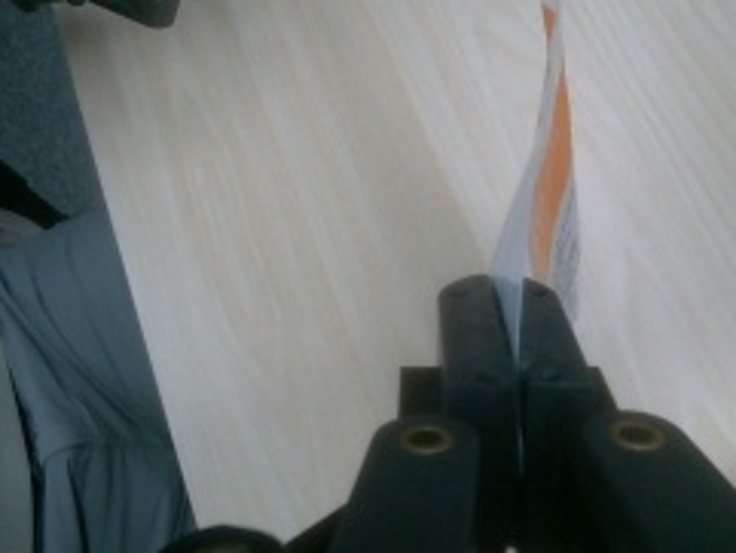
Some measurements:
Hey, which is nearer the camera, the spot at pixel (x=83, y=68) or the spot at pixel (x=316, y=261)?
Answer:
spot at pixel (x=316, y=261)
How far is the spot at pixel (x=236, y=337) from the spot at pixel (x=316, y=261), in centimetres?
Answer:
6.0
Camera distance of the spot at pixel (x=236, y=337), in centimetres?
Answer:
36.9
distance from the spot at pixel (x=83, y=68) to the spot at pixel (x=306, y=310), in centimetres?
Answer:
21.9
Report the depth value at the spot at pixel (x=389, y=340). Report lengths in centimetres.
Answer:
34.8
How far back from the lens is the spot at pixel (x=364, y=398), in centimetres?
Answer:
34.3
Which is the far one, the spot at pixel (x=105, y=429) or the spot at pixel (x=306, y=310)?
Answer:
spot at pixel (x=105, y=429)
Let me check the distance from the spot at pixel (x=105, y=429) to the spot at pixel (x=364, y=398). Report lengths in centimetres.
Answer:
19.1
